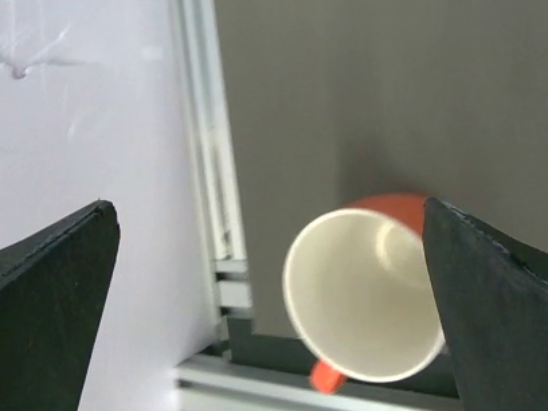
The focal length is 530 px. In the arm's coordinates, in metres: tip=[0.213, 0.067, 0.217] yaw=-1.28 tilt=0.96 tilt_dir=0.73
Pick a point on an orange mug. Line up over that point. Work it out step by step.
Orange mug: pixel (360, 305)
Going straight down, the gripper lands at: (444, 165)
Error right in the image ~ -0.031 m
Error up in the image ~ -0.074 m
Image right, in the arm's axes = (cos(yaw), sin(yaw)) = (cos(-1.28), sin(-1.28)) = (0.287, -0.958)
Image up, in the arm's axes = (-sin(yaw), cos(yaw)) = (0.958, 0.287)
Move = error right * image right + error up * image up = -0.031 * (0.287, -0.958) + (-0.074) * (0.958, 0.287) = (-0.080, 0.008) m
Target = tip + move = (0.213, 0.067) + (-0.080, 0.008) = (0.133, 0.075) m
Distance to move = sqrt((-0.080)**2 + 0.008**2) = 0.080 m
Lined up to begin with (within 0.02 m)? 0.080 >= 0.02, so no
